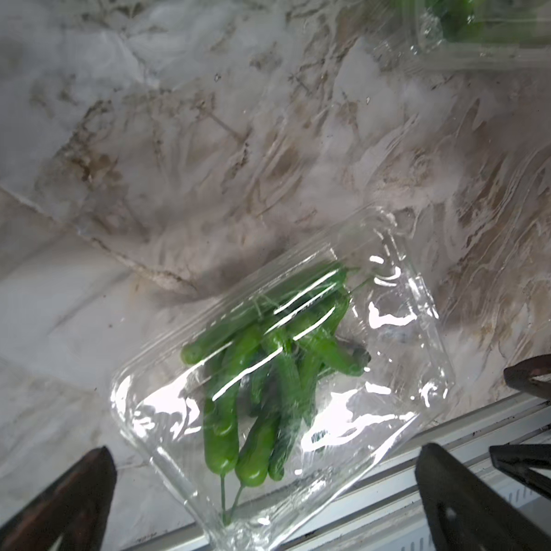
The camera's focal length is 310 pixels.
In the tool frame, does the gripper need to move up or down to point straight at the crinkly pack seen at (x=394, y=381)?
down

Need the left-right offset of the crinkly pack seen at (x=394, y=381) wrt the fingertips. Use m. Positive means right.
0.111

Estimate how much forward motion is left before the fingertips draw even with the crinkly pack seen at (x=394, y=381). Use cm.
14.2

